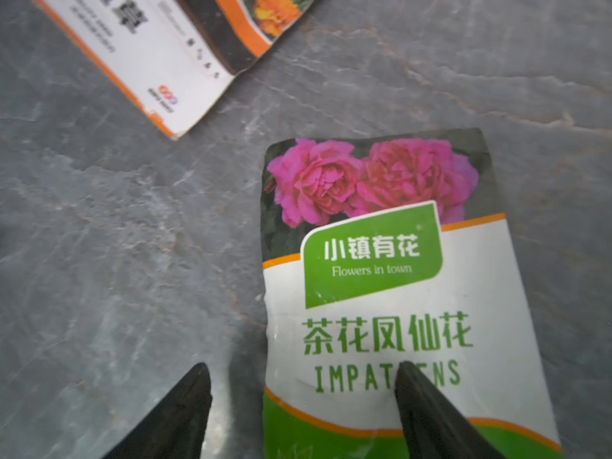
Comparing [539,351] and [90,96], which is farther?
[90,96]

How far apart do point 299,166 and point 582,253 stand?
0.400ft

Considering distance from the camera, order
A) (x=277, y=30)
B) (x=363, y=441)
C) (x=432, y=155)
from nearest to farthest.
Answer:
(x=363, y=441), (x=432, y=155), (x=277, y=30)

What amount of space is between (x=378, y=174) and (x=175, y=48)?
107mm

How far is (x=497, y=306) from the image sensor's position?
10.0cm

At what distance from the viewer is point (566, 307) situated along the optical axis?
10.1 cm

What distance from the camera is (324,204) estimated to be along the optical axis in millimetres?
112

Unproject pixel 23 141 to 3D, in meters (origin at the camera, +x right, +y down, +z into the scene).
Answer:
(-0.161, -0.047, 0.146)

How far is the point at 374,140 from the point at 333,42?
61 mm

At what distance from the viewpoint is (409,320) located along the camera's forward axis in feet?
0.33

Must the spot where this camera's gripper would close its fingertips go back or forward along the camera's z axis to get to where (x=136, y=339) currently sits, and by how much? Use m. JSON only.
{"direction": "forward", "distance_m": 0.019}

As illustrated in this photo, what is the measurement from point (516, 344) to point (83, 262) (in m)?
0.19

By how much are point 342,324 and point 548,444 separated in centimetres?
8.0

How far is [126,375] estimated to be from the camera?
11.2 centimetres

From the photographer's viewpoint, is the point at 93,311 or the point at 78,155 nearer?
the point at 93,311

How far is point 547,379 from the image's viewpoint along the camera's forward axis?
0.317 feet

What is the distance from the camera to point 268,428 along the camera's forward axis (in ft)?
0.32

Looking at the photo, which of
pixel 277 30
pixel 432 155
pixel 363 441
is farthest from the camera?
pixel 277 30

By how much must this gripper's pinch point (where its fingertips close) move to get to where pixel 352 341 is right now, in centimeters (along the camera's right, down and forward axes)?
(1.8, -1.0, 0.3)

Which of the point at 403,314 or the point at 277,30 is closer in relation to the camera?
the point at 403,314

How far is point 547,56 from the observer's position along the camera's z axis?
126 mm

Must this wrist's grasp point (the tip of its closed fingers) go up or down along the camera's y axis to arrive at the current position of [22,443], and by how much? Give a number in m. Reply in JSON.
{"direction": "down", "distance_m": 0.035}

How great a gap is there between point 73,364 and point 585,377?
0.21 m

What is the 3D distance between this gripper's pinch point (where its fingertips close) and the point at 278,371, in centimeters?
1.2

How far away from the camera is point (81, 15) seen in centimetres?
10.1

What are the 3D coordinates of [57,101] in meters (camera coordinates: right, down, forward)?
(-0.146, -0.070, 0.150)

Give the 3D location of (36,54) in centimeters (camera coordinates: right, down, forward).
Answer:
(-16.9, -10.3, 16.0)
